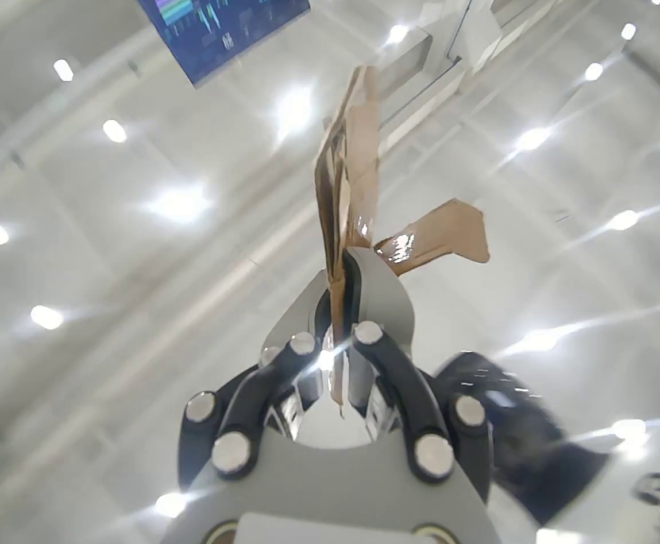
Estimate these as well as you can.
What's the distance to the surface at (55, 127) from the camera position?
Relative to the camera, the surface at (55, 127) sits at a depth of 325cm.

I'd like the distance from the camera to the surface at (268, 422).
Looking through the camera, the surface at (268, 422) is about 7cm away.

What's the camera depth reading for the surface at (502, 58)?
From the lens, the surface at (502, 58) is about 345cm away.

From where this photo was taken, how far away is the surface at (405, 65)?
The z-distance from the camera to the surface at (405, 65) is 323cm.

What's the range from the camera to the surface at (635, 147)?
From where the picture was taken, the surface at (635, 147) is about 323cm away.

